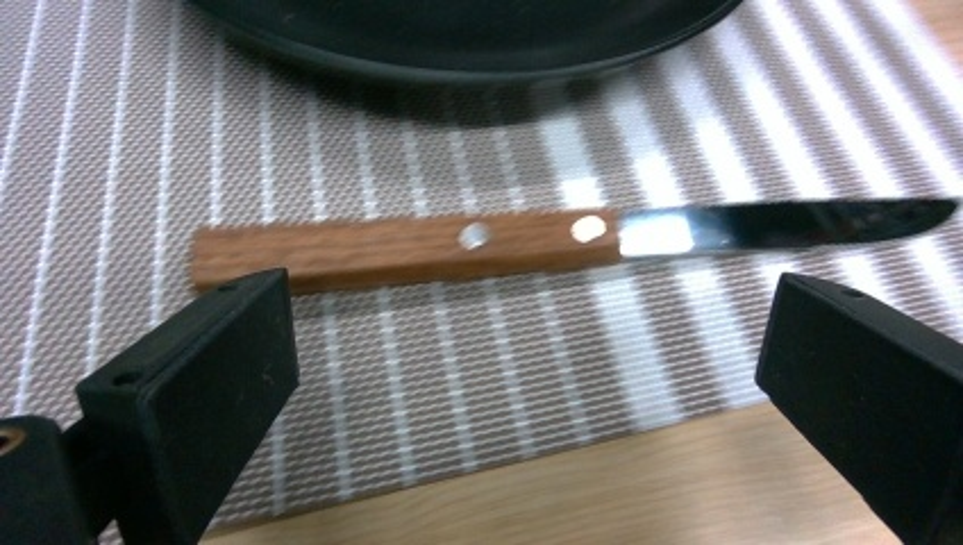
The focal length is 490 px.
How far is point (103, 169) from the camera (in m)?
0.128
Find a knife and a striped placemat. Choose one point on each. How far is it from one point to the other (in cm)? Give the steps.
Knife: pixel (546, 232), depth ≈ 11.6 cm
Striped placemat: pixel (478, 364), depth ≈ 11.3 cm
Offset in the image plane ≈ 3.4 cm
Depth offset = 11.6 - 11.3 = 0.3 cm
Total distance = √(offset in the image plane² + depth offset²) = √(3.4² + 0.3²) = 3.4 cm
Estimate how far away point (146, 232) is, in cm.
12.1
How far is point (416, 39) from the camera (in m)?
0.143
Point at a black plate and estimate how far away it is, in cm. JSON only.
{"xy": [455, 35], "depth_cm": 14.6}
